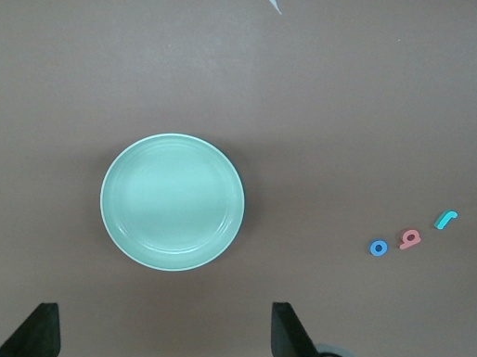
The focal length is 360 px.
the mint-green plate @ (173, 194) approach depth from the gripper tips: 35 centimeters.
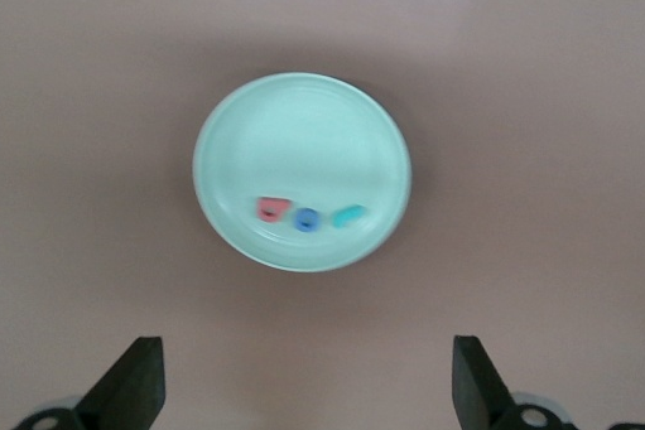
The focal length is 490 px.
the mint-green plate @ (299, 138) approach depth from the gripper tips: 31 centimeters.
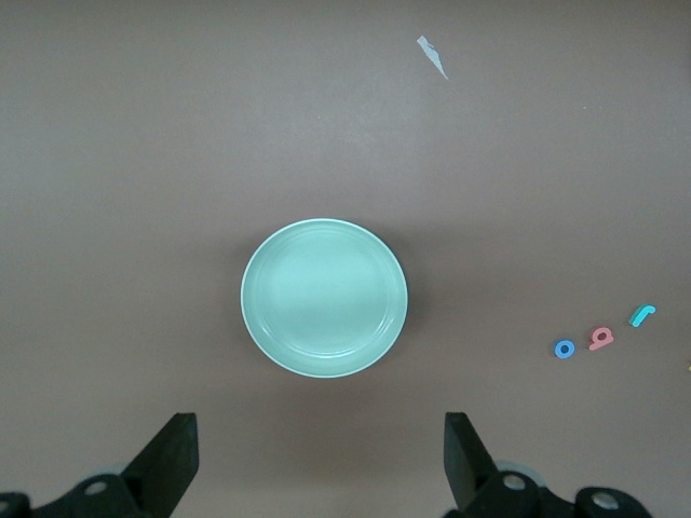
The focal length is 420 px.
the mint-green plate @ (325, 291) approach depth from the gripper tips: 35 centimeters.
